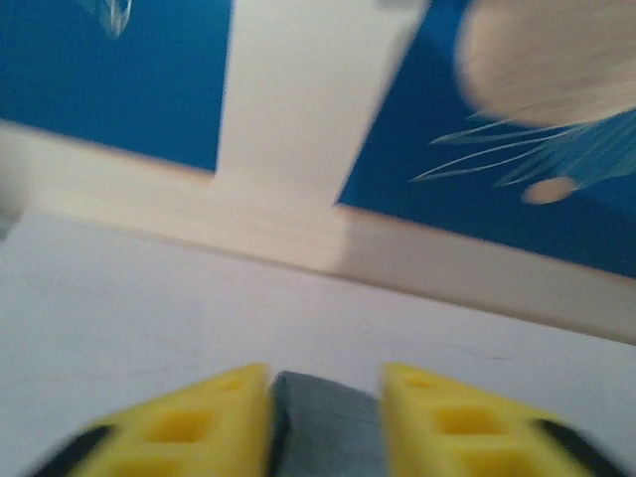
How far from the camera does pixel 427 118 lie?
12.50 inches

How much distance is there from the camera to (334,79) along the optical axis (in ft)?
0.975

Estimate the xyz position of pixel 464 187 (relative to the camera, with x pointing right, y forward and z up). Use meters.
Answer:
(0.140, 0.373, 0.048)

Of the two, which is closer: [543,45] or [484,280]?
[543,45]

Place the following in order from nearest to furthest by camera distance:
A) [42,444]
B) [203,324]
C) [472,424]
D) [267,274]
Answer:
[472,424] < [42,444] < [203,324] < [267,274]

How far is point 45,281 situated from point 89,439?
423 millimetres

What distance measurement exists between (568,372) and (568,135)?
35.2 cm

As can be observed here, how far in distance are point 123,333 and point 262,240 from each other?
175 millimetres

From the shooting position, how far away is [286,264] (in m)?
0.493

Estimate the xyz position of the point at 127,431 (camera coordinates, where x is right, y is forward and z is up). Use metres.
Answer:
(-0.031, 0.063, -0.031)

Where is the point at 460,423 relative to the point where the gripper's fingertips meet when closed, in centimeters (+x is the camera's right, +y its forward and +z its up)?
(2.5, -2.1, 0.0)

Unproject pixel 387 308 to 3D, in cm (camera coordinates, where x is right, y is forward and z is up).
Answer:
(8.7, 49.8, -9.0)

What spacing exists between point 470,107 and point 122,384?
15.52 inches

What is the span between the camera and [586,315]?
54.2 centimetres

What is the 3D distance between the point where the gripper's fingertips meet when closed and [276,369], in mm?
341

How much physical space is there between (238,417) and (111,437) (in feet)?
0.065

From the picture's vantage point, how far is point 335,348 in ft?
1.466

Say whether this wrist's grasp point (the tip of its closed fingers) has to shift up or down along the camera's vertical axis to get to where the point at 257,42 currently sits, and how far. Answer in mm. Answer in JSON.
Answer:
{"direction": "up", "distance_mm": 175}

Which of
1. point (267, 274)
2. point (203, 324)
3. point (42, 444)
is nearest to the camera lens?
point (42, 444)

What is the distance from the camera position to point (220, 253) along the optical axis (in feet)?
1.573

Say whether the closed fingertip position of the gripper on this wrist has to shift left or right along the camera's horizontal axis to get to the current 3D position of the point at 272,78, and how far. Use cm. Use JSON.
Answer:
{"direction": "left", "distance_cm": 3.7}

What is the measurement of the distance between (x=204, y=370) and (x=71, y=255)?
0.197 metres

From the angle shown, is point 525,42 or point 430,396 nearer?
point 430,396

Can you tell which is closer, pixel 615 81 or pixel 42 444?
pixel 615 81

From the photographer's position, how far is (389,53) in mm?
279

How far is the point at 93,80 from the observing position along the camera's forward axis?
31.2cm

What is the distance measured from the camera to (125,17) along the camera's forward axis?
0.271 meters
